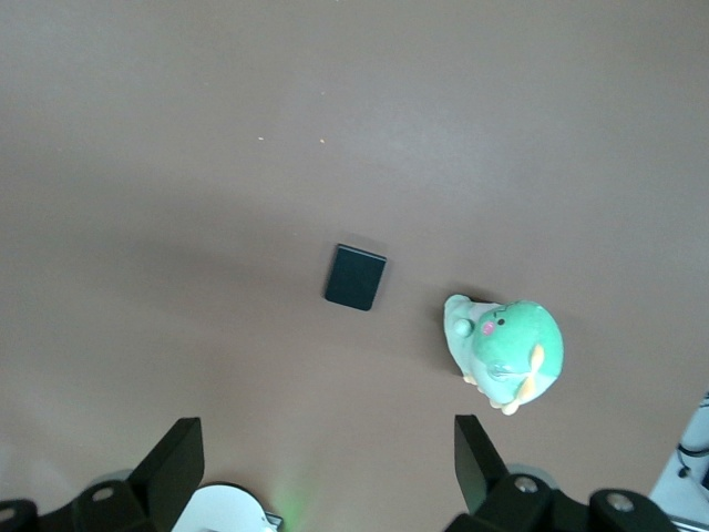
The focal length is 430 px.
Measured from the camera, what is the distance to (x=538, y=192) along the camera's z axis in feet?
1.98

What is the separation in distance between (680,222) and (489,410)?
397 millimetres

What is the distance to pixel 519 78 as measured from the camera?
1.873 ft

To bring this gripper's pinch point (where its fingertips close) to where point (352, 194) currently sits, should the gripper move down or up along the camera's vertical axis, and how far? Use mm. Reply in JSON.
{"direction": "up", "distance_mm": 162}

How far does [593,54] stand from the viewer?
566 millimetres

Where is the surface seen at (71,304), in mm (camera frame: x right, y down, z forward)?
(-421, 54, 626)

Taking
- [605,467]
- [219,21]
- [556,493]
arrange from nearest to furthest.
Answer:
[556,493]
[219,21]
[605,467]

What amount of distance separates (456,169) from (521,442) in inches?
17.70

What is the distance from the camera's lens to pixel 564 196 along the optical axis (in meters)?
0.61

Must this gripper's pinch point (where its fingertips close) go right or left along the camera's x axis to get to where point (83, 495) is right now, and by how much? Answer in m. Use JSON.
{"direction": "left", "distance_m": 0.056}

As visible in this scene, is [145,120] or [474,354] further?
[145,120]

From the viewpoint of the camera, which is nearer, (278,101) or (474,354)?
(474,354)

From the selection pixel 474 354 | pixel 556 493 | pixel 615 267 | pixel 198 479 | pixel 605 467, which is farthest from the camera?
pixel 605 467

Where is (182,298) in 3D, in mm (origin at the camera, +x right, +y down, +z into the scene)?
(-257, 45, 628)

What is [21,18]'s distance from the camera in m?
0.54

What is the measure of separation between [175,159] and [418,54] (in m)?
0.36

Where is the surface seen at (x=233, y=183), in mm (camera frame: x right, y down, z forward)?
(-172, -117, 594)

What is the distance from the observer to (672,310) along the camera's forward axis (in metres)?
0.65

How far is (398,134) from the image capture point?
1.917ft

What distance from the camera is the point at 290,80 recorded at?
0.57 meters

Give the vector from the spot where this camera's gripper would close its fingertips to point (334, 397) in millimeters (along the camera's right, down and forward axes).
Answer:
(-25, 142, 503)

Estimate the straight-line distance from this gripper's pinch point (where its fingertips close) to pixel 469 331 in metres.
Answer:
0.41

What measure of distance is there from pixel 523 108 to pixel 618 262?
0.879 feet

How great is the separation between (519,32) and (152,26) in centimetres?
47.8

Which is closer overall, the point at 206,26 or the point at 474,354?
the point at 474,354

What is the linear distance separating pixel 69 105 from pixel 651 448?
101.8 cm

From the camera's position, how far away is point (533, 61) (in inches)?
22.31
